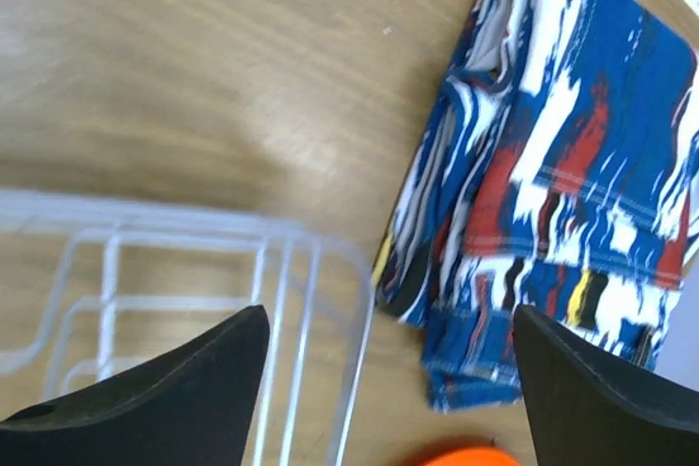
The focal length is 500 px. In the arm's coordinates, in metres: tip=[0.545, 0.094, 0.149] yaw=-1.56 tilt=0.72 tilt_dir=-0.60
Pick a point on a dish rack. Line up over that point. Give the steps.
Dish rack: pixel (114, 226)
Going straight down, the gripper lands at: (284, 224)
Offset right in the image ≈ -0.077 m
Offset up in the image ≈ 0.009 m
Image right, in the arm's axes = (cos(yaw), sin(yaw)) = (cos(-1.56), sin(-1.56)) = (0.011, -1.000)
Image up, in the arm's axes = (-sin(yaw), cos(yaw)) = (1.000, 0.011)
Move = offset right × image right + offset up × image up = -0.077 × (0.011, -1.000) + 0.009 × (1.000, 0.011) = (0.008, 0.077) m
Target = tip + move = (0.545, 0.094) + (0.008, 0.077) = (0.553, 0.171) m
Distance to move = √(0.008² + 0.077²) = 0.077 m
Lined up already (within 0.02 m)? 0.077 ≥ 0.02, so no
